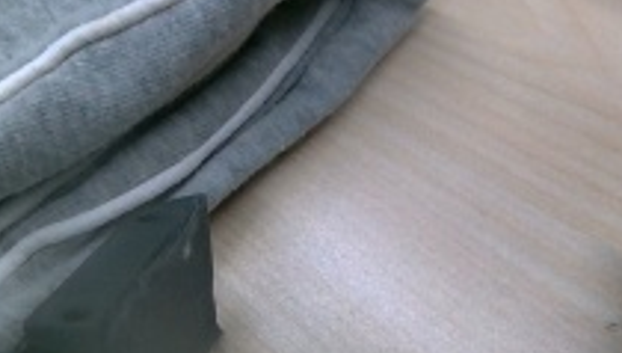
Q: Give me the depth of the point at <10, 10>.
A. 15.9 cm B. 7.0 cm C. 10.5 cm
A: C
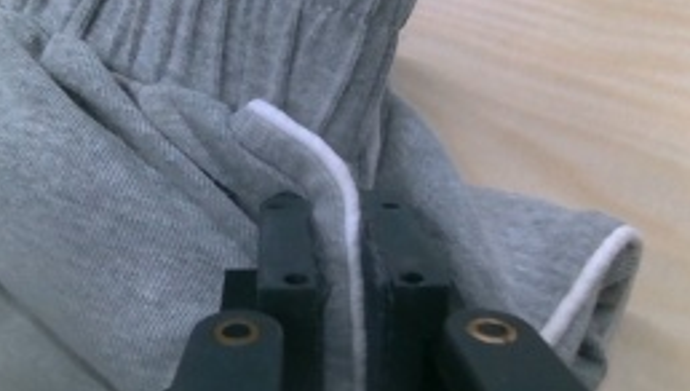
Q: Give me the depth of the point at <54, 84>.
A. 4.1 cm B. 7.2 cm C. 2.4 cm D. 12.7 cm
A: D
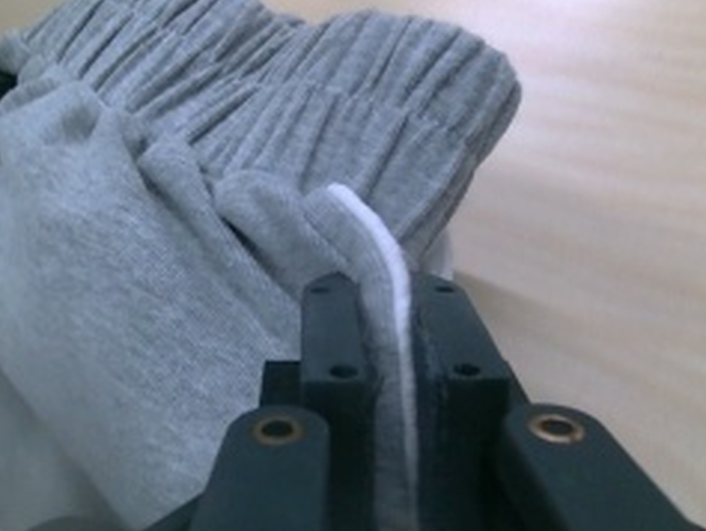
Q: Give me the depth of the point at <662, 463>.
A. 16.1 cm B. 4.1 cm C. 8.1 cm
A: A
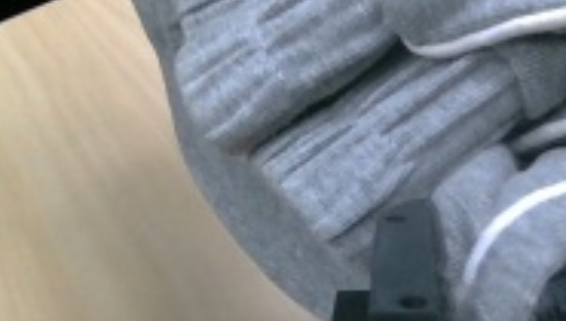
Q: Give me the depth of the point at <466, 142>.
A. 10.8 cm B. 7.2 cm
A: A
